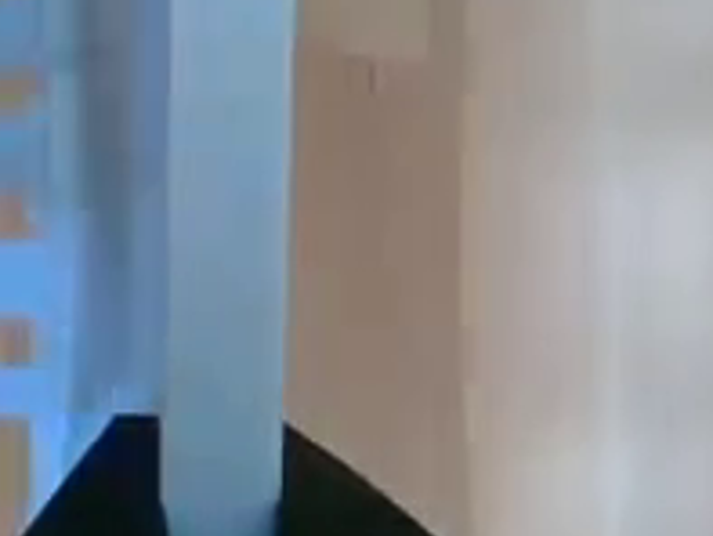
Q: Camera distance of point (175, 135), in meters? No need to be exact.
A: 0.08 meters
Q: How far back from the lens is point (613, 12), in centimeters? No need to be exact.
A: 26 centimeters
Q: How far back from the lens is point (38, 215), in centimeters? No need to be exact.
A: 13 centimeters
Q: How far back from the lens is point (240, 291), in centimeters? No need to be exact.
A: 8 centimeters
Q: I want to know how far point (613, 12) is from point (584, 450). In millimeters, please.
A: 92 millimeters
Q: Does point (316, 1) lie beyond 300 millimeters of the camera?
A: no
